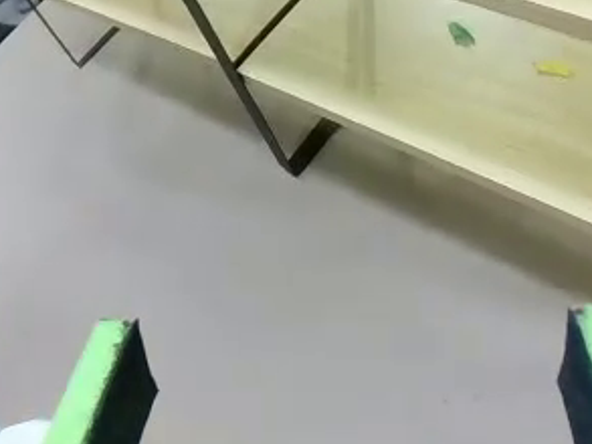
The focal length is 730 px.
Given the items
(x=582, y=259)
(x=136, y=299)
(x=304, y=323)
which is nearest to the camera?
(x=582, y=259)

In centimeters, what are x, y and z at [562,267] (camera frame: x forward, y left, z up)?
(59.7, -22.8, -4.2)

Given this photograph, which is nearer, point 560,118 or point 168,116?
point 560,118

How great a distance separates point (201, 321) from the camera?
69.1cm

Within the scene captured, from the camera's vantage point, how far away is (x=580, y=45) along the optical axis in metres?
0.51

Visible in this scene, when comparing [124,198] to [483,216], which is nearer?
[483,216]

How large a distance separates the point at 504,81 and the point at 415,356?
24.0cm

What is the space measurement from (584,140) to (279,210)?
1.101 ft

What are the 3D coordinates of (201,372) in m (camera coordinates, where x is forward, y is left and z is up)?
(0.662, 0.088, -0.140)

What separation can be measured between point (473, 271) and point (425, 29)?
21.4 centimetres

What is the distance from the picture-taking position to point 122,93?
0.90m

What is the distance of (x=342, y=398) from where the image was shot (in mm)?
605

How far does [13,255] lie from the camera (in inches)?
32.16

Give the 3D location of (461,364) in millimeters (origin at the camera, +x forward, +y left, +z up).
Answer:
(587, -136, -120)

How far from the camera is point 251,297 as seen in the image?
2.249 ft

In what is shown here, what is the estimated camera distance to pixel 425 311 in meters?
0.62

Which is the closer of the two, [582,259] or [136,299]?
[582,259]

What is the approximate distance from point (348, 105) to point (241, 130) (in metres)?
0.26

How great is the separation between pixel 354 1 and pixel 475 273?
262 mm

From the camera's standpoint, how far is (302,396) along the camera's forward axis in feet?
2.03

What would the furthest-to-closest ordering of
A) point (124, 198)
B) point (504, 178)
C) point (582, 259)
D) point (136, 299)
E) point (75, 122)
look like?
1. point (75, 122)
2. point (124, 198)
3. point (136, 299)
4. point (582, 259)
5. point (504, 178)

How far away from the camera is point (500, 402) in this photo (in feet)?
1.83

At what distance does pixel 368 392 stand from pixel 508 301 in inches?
5.53
